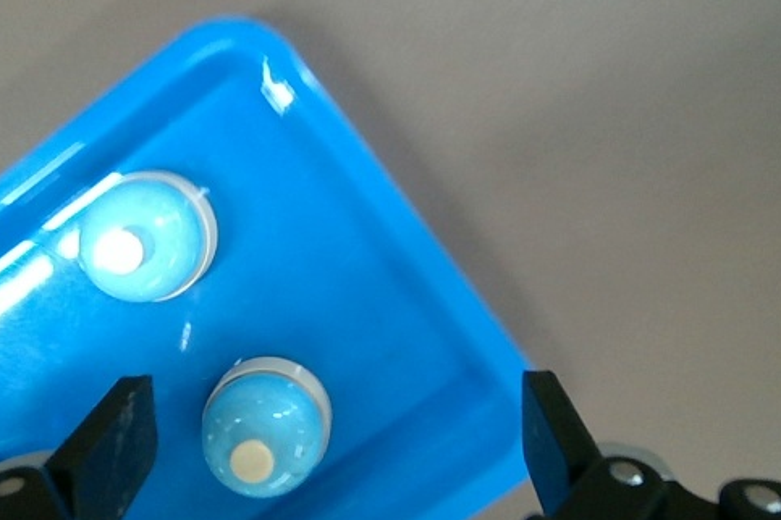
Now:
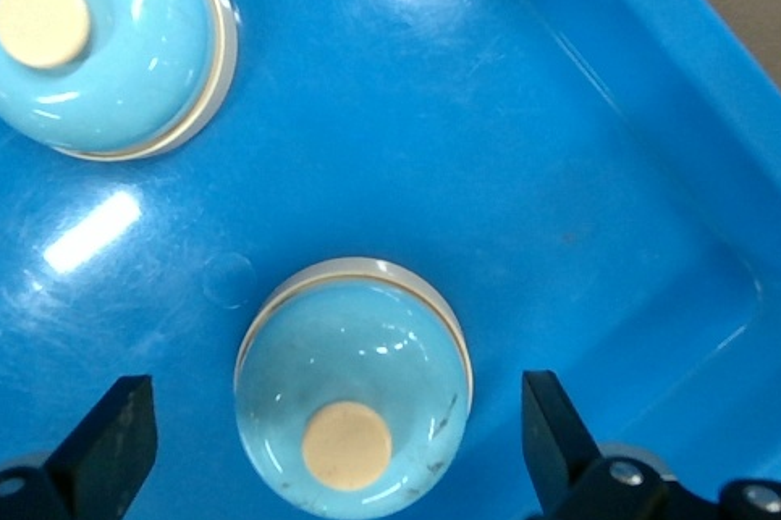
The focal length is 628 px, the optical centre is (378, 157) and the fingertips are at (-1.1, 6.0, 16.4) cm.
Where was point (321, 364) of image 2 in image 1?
[243, 420]
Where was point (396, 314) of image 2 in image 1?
[288, 394]
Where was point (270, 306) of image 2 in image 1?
[224, 382]
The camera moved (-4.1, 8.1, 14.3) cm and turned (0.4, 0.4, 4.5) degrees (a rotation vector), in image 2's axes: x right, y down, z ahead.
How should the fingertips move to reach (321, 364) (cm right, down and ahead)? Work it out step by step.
In image 1: (243, 420)
Lens distortion: too large to triangulate
Estimated depth ≈ 14.0 cm
Right of the camera = (x - centre x) · depth / focal length = (321 - 378) · 14.0 / 628 = -1.3 cm
Down from the camera = (y - centre y) · depth / focal length = (364 - 157) · 14.0 / 628 = 4.6 cm
Offset = (right, down, depth) - fingertips = (-1.3, 4.6, 14.0) - (-1.1, 6.0, 16.4) = (-0.2, -1.4, -2.4) cm
If I closed now, would that point be between the fingertips? maybe
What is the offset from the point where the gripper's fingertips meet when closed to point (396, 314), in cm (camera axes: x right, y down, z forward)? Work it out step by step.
In image 1: (288, 394)
Lens distortion: small
Without the rotation = (288, 394) rotated by (-0.4, -0.4, -4.5) degrees = (302, 406)
Shift in x = 302 - 396 = -94 px
Pixels from centre = 302 - 378 = -76 px
Depth = (focal length · move right - pixels from centre · move ahead) / shift = (628 · (-4.1) - (-76) · 14.3) / (-94) = (-2574.8 - (-1086.8)) / (-94) = -1488 / (-94) = 15.8 cm
Right of the camera = (x - centre x) · depth / focal length = (396 - 378) · 15.8 / 628 = 0.5 cm
Down from the camera = (y - centre y) · depth / focal length = (314 - 157) · 15.8 / 628 = 3.9 cm
Offset = (right, down, depth) - fingertips = (0.5, 3.9, 15.8) - (-1.1, 6.0, 16.4) = (1.6, -2.1, -0.6) cm
If I closed now, would that point be between the fingertips? no
